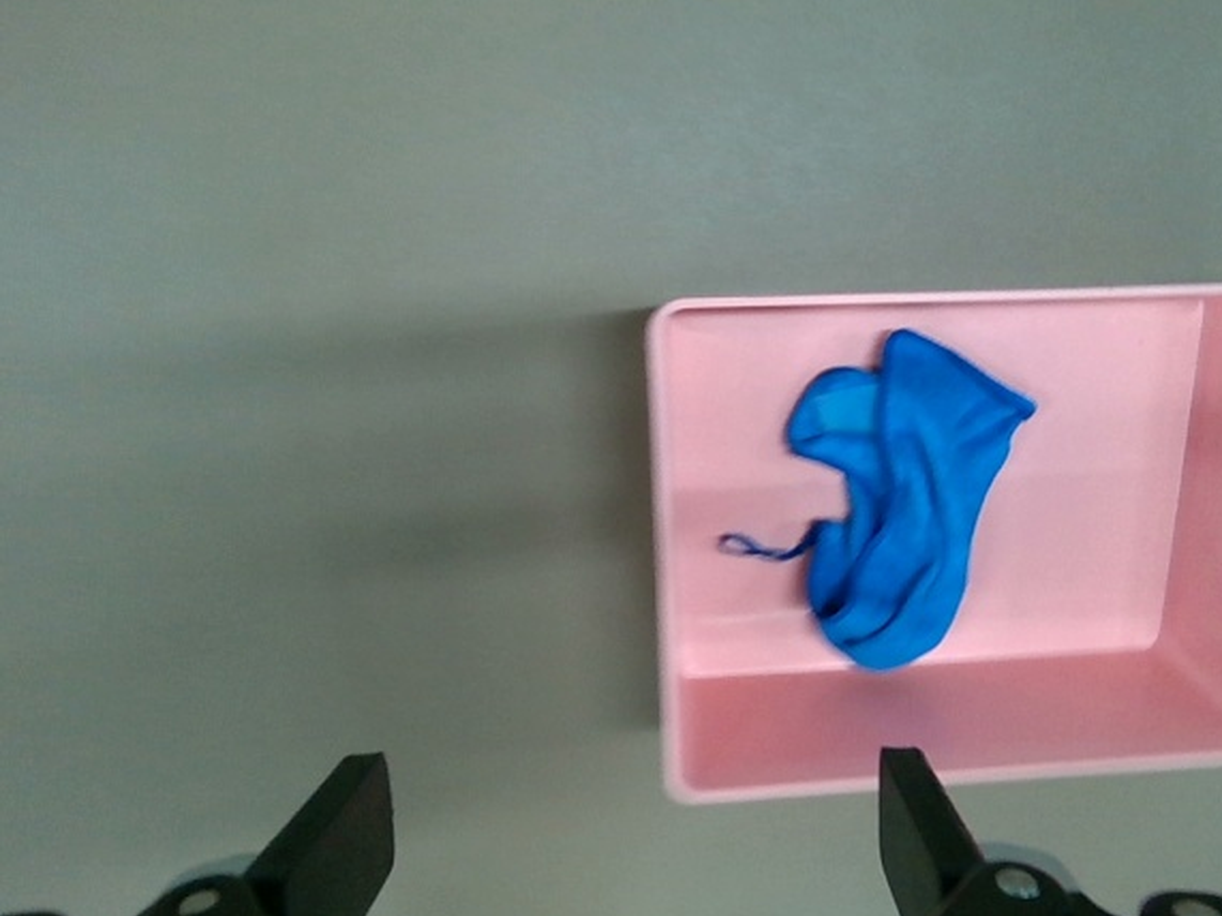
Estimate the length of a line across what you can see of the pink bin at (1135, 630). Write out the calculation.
Real size ~ 25.4 cm
Edges: (1007, 294), (1021, 777)
Apparent size = sqrt((1021 - 1007)**2 + (777 - 294)**2) = 483 px
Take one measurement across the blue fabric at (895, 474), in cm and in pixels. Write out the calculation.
Real size ~ 16.2 cm
Edges: (817, 617), (959, 358)
Apparent size = sqrt((959 - 817)**2 + (617 - 358)**2) = 295 px
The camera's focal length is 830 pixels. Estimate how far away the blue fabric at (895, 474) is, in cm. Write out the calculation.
Depth = focal length * real size / apparent size = 830 * 16.2 / 295 = 45.6 cm
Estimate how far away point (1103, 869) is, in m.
0.557
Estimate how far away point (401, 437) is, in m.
0.446
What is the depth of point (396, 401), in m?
0.440
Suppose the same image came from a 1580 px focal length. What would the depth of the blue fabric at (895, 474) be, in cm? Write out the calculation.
Depth = focal length * real size / apparent size = 1580 * 16.2 / 295 = 86.8 cm
